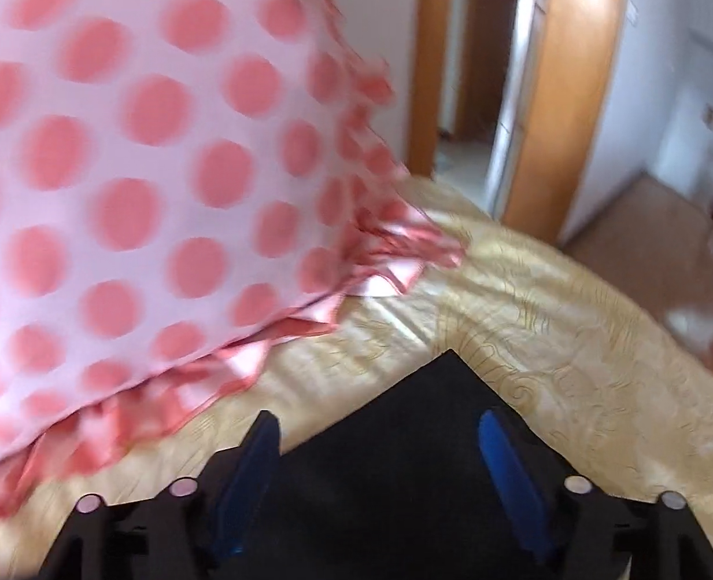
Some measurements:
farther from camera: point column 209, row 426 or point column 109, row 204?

Point column 209, row 426

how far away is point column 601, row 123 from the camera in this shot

Around 38.7 inches

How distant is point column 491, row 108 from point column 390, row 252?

Around 102.5 inches

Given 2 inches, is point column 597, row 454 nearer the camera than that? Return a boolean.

False

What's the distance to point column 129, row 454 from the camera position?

Around 5.5 inches

